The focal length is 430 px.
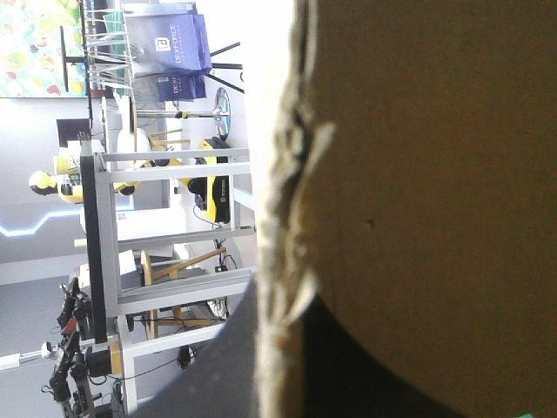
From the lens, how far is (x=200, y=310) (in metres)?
4.08

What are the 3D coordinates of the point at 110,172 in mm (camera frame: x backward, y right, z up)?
(-1946, -739, 67)

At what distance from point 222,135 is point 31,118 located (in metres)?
2.72

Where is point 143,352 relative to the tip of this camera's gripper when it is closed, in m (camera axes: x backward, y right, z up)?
(-1.881, -0.610, -0.729)

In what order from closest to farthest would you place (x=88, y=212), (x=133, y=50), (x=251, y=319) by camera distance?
(x=251, y=319)
(x=88, y=212)
(x=133, y=50)

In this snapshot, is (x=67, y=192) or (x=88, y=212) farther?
(x=67, y=192)

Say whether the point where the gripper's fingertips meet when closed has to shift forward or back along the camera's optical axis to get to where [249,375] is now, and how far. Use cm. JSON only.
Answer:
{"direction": "back", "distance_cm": 5.1}

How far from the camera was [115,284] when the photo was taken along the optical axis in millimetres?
1959

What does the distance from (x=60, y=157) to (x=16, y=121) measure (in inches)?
125.46

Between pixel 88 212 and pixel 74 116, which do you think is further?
pixel 74 116

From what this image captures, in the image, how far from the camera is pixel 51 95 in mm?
5501

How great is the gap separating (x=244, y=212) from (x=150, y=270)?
1154 mm

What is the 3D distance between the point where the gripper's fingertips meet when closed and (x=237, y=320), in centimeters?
3.2

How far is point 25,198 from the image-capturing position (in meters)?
5.48

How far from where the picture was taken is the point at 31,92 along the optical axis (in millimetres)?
5418

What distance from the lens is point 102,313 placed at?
6.189 ft

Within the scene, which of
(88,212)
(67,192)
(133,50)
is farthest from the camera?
(67,192)

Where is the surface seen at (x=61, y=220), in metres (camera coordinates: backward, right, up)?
(-5.739, -2.826, -0.439)

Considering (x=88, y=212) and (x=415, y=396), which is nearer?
(x=415, y=396)

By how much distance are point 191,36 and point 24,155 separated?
3860 mm

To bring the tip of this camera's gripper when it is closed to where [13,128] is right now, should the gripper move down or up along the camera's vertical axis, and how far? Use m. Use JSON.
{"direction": "up", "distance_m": 0.761}

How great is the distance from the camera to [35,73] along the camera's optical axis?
5.37m

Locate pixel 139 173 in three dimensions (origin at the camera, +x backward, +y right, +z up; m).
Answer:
(-2.009, -0.631, 0.065)

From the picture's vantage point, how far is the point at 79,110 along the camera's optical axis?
5.63m

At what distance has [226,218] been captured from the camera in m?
3.85

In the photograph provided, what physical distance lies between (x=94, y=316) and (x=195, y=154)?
1863 millimetres
